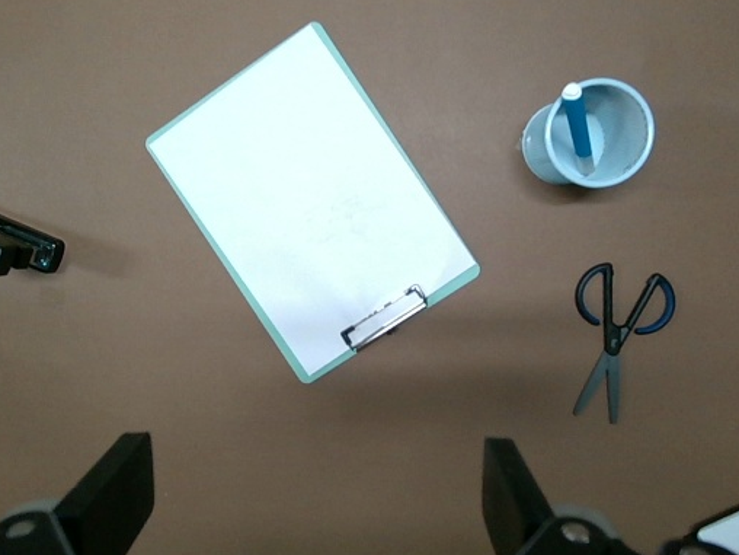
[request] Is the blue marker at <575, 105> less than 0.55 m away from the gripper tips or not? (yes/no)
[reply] Yes.
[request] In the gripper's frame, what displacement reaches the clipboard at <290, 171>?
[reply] Left by 0.057 m / up by 0.087 m / forward by 0.433 m.
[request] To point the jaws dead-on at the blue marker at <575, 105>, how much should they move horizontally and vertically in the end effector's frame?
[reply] Right by 0.189 m / up by 0.139 m.
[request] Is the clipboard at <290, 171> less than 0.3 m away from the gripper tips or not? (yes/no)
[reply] No.
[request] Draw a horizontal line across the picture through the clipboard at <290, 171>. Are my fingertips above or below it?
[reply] Below.
